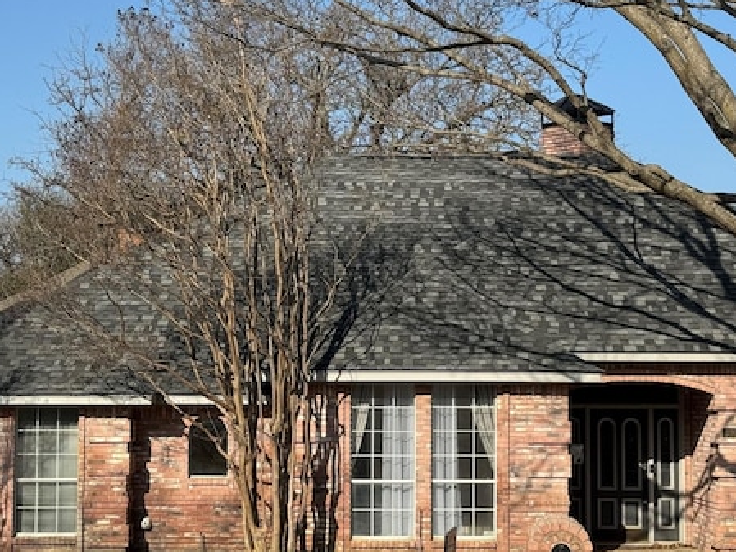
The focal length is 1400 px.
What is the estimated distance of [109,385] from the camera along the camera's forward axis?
19.5m

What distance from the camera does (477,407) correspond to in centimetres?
1949

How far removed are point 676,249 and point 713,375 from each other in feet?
9.54

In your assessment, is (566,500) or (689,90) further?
(566,500)

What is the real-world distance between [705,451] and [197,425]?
291 inches

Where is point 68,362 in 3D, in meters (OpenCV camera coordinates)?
(-4.31, 1.25, 20.19)

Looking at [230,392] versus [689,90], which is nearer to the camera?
[689,90]

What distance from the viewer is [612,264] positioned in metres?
21.6

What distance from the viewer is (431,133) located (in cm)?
1533

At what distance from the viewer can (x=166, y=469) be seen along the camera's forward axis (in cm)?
1987

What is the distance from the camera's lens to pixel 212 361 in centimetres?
1992

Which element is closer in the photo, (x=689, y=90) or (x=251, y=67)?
(x=689, y=90)

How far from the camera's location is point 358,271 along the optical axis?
846 inches

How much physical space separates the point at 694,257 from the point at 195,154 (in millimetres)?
8114

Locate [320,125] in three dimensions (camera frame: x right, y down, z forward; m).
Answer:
(-0.66, -2.10, 19.52)

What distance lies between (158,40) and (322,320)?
11.0m

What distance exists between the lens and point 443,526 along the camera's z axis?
19494mm

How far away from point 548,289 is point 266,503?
535cm

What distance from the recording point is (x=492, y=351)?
19307mm

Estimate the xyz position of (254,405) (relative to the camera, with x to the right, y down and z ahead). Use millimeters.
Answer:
(-1556, 1782, 19276)

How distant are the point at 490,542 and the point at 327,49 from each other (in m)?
7.08
